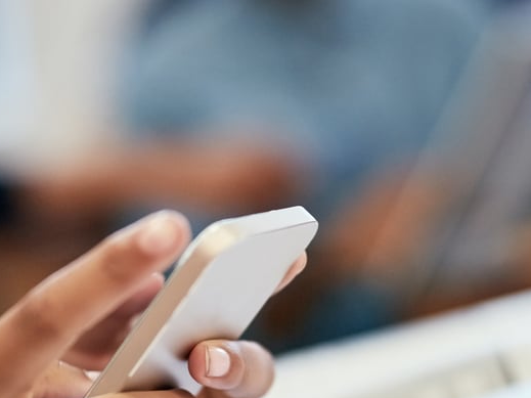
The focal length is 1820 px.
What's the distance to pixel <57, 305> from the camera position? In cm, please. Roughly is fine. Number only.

51

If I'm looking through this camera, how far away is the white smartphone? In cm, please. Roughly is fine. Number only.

52

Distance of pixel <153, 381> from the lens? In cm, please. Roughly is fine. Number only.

56

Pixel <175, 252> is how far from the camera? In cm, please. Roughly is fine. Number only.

51

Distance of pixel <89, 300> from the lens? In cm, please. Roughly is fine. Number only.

51

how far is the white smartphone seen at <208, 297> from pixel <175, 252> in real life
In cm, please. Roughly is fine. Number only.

2

